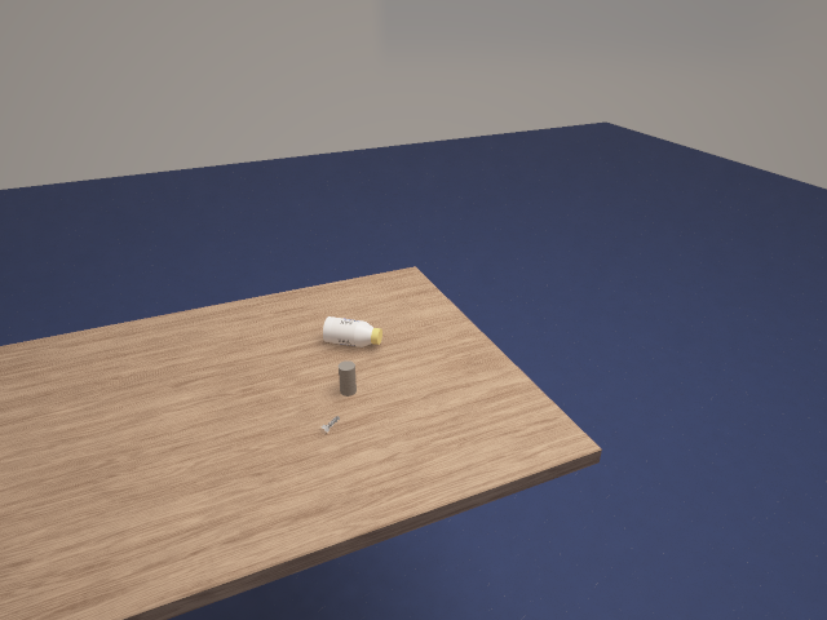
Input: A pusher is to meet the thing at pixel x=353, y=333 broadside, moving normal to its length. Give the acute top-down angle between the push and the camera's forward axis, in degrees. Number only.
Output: 15
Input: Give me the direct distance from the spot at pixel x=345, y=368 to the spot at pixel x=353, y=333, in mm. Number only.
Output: 132
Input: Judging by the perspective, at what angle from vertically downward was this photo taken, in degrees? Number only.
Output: 60
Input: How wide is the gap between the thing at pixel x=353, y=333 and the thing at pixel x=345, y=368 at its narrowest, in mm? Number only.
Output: 103
